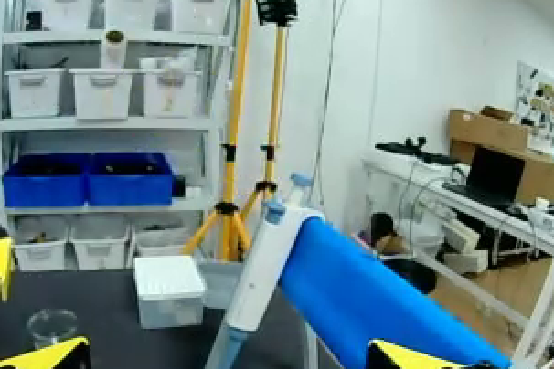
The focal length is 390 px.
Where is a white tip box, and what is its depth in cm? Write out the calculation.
Pixel: (170, 287)
Edges: (136, 293), (206, 289)
Size in pixels = sqrt((206 - 136)**2 + (293 - 289)**2) = 70 px
Physical size ~ 10.7 cm
Distance from the camera = focal length * physical size / size in pixels = 390 * 10.7 / 70 = 59.6 cm
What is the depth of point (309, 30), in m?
2.36
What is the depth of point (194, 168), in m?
2.47
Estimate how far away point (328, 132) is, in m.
2.65
